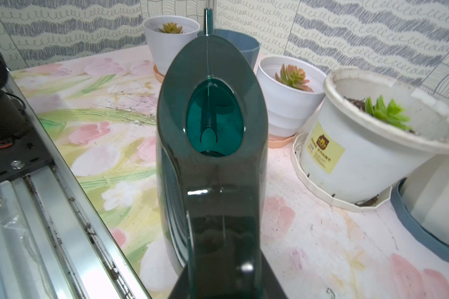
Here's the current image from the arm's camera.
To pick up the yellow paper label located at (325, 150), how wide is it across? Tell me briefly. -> Looks like 0.055 m.
